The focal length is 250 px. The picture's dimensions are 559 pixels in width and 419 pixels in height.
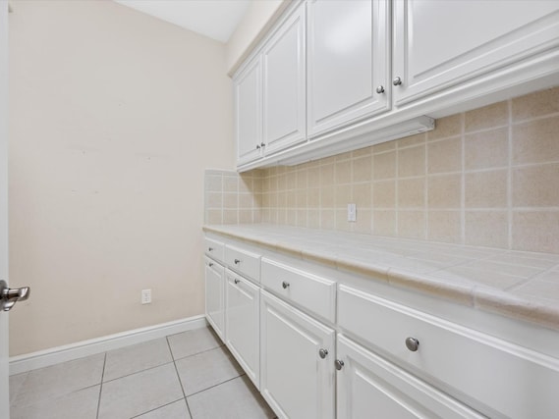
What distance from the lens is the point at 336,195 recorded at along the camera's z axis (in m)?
1.55

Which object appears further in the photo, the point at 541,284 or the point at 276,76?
the point at 276,76

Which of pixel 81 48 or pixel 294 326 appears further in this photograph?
pixel 81 48

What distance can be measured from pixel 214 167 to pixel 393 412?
206 cm

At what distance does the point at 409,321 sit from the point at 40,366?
2.28 m

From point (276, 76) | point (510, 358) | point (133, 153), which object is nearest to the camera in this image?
point (510, 358)

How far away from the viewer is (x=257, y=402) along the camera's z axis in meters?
1.32

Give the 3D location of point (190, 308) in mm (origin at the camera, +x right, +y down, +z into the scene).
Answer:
(-757, 850, 2149)

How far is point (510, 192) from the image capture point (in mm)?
820

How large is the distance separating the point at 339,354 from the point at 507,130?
37.9 inches

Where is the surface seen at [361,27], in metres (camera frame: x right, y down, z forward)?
(0.34, -0.74, 0.99)

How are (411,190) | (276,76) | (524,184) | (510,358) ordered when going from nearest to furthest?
(510,358) < (524,184) < (411,190) < (276,76)

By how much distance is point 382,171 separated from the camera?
49.7 inches

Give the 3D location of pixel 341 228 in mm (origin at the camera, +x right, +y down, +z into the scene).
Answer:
(390, 116, 1508)

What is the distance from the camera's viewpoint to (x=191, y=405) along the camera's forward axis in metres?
1.32

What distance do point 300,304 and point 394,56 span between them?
3.24ft

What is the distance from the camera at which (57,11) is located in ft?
5.62

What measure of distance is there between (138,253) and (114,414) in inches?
39.6

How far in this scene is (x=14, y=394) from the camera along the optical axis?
1.44m

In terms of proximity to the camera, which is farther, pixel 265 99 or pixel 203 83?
pixel 203 83

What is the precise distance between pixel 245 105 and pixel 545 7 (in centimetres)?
181

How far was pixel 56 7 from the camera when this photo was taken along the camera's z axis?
67.2 inches

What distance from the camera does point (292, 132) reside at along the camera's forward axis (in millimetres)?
1481
